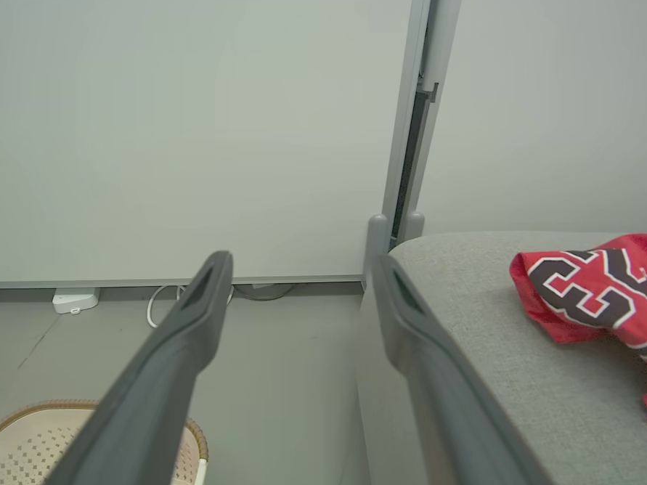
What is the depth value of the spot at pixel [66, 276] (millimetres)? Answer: about 768 mm
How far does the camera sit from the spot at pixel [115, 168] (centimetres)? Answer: about 65 cm
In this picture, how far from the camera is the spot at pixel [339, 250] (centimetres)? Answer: about 80 cm
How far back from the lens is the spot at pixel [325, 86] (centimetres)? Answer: about 61 cm
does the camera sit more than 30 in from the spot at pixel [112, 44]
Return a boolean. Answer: false
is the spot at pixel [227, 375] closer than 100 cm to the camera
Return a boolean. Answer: true
